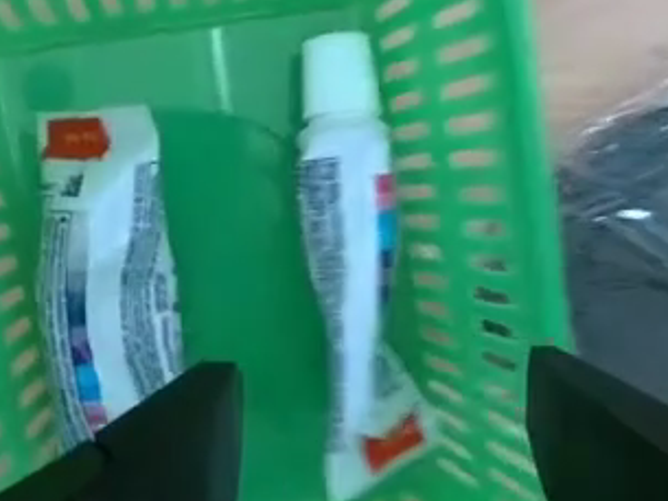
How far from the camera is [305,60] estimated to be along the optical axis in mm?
166

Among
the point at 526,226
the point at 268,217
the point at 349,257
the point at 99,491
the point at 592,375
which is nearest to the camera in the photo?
the point at 99,491

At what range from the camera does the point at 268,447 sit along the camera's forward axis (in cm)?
18.6

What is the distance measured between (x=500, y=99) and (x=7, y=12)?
0.10 meters

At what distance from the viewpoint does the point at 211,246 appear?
17.7cm

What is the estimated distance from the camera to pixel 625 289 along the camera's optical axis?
0.635 ft

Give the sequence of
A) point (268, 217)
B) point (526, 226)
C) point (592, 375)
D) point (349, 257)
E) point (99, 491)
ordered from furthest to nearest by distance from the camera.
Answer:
1. point (268, 217)
2. point (349, 257)
3. point (526, 226)
4. point (592, 375)
5. point (99, 491)

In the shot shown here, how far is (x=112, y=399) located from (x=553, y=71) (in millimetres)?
138

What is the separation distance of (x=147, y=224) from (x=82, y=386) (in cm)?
3.8

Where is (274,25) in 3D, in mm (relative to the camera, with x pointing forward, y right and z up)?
(172, -15, 55)

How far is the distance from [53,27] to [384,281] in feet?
0.30

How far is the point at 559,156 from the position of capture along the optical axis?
0.629 ft

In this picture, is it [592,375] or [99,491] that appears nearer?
[99,491]

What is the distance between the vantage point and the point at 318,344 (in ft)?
0.61

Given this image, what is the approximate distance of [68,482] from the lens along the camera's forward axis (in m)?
0.06

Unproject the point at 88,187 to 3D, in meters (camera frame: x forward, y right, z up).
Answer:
(0.151, -0.053, 0.014)

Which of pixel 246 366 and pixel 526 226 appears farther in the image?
pixel 246 366

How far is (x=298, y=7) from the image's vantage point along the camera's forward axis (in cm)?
16.9

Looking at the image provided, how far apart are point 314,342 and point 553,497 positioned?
9.5 centimetres

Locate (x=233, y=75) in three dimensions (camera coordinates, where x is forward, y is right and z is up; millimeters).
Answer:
(172, -25, 43)

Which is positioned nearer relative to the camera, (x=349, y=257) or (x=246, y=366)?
(x=349, y=257)

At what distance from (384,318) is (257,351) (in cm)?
3.6

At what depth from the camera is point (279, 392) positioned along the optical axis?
0.18m
